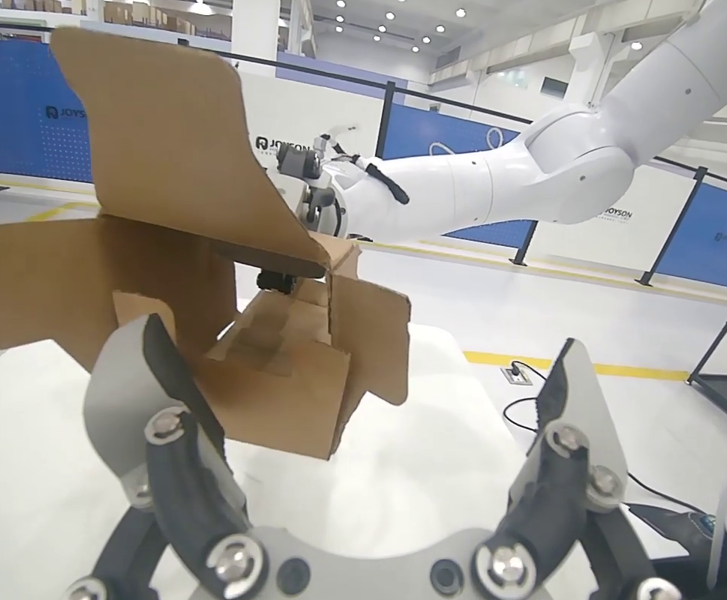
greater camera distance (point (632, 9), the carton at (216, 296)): point (632, 9)
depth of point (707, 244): 10 feet
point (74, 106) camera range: 8 feet
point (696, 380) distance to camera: 6 feet
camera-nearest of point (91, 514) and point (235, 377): point (235, 377)
